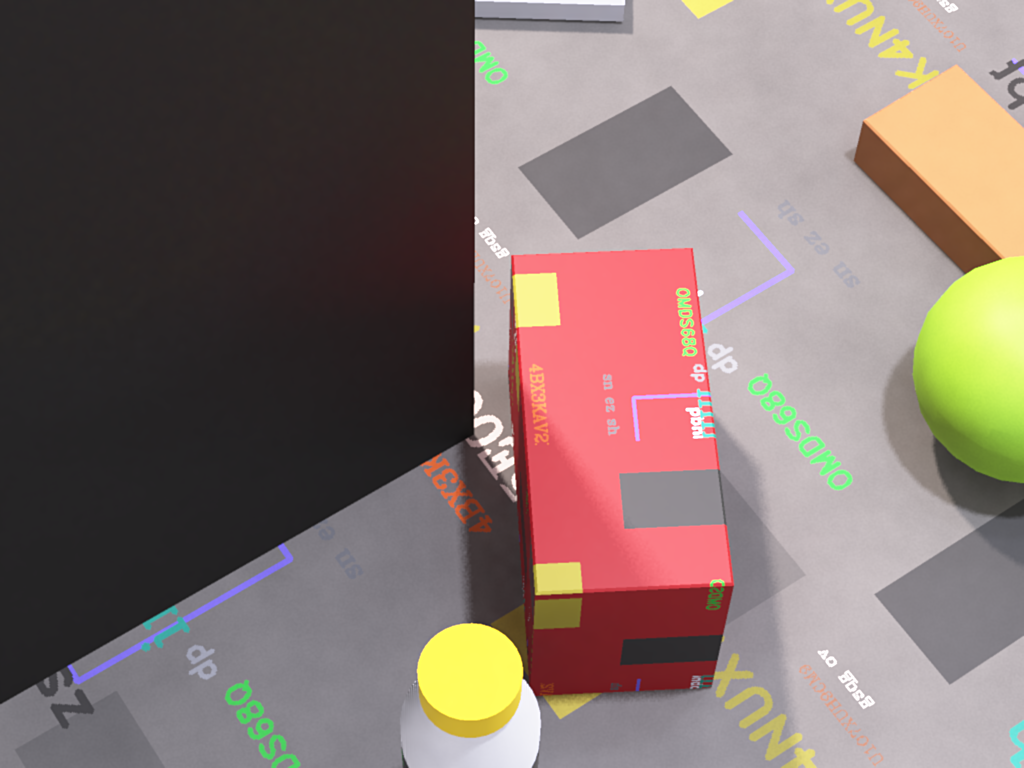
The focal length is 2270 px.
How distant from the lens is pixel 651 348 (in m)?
0.751

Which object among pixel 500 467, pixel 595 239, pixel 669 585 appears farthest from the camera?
pixel 595 239

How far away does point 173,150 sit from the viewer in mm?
594

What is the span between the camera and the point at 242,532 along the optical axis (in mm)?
777

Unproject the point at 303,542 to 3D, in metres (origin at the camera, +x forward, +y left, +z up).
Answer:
(0.801, 0.074, -0.056)

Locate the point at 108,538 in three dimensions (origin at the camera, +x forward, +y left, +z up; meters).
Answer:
(0.726, 0.129, -0.049)

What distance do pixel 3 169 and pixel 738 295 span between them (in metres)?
0.366

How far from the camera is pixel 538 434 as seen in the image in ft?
2.407

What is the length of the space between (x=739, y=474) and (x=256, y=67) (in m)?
0.296

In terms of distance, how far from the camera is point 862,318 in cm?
85.4

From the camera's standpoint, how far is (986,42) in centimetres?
92.5

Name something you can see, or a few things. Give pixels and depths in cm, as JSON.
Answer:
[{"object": "box", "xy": [616, 473], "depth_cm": 72.7}]

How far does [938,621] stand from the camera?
78.9cm

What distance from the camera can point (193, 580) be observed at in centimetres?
78.2

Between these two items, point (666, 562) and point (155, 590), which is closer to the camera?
point (666, 562)

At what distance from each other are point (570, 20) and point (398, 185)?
0.278 metres

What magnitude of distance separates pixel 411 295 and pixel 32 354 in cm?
14.1

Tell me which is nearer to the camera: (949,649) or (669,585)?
(669,585)
